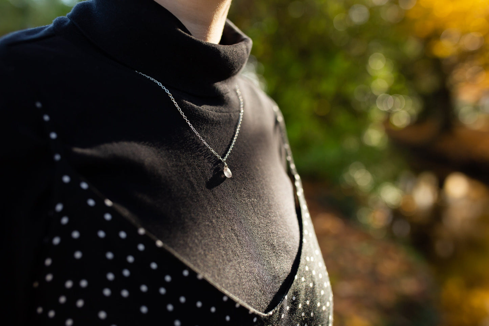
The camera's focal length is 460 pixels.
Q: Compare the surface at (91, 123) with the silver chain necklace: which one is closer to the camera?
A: The surface at (91, 123)
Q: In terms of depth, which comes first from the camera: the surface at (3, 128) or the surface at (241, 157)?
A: The surface at (3, 128)
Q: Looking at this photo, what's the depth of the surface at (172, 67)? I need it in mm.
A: Approximately 349 mm
